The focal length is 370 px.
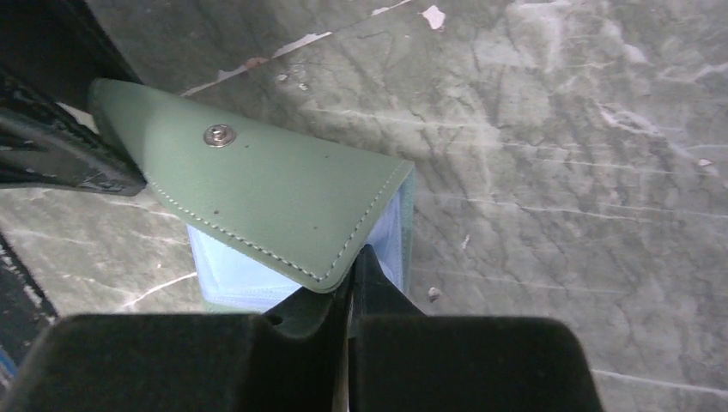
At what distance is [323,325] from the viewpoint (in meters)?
0.070

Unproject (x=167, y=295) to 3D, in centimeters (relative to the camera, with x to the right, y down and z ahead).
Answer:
(-11.0, 4.9, 20.0)

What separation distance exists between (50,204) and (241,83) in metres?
0.133

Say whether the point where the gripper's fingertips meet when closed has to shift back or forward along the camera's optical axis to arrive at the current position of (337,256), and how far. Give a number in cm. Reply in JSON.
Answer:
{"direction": "back", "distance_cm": 5.1}

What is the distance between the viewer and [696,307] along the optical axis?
5.78 inches

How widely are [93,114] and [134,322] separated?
4.87 inches

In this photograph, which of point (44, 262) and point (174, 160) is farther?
point (44, 262)

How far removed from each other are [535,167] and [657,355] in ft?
0.333

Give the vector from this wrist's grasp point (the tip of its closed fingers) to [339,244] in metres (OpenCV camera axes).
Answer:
(-0.003, -0.008, -0.049)

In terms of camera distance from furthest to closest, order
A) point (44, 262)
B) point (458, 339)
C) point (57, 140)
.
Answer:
1. point (44, 262)
2. point (57, 140)
3. point (458, 339)

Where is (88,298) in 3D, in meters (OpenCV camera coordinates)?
(-0.164, 0.055, 0.214)

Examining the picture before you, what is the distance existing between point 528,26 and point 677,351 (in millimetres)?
147

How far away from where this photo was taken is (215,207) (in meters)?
0.106

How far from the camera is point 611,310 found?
0.507 feet

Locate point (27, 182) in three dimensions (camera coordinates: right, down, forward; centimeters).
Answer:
(-11.0, -0.7, 11.8)

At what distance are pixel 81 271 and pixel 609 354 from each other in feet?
0.892

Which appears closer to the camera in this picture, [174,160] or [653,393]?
[174,160]

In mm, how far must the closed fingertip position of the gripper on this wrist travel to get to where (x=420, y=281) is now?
36

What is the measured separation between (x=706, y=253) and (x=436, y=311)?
0.106m

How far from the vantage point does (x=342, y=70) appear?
13.9 centimetres

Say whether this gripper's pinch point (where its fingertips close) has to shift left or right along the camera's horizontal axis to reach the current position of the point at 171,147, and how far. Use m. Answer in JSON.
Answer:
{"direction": "left", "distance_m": 0.057}

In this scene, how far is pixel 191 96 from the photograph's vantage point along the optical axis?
15.5cm

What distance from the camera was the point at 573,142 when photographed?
5.24 inches

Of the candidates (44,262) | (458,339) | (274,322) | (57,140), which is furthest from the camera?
(44,262)

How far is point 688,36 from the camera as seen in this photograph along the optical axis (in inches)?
4.55

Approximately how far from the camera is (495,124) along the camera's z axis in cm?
13.6

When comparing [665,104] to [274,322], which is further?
[665,104]
